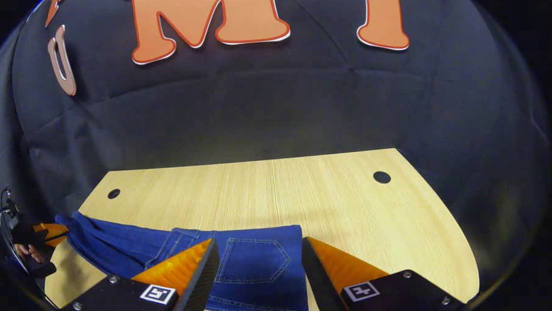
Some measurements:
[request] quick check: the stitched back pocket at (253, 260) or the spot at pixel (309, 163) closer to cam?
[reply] The stitched back pocket at (253, 260)
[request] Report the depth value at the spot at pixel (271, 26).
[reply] 13.8 inches
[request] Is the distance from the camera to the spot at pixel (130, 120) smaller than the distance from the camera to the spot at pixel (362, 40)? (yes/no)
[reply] No
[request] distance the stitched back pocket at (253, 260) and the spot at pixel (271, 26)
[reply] 21.4 inches
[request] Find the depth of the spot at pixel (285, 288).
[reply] 10.2 inches
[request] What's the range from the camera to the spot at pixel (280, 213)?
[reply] 17.2 inches
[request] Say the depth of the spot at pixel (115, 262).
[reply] 10.3 inches
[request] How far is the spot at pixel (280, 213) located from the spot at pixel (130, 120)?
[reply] 21.0 inches
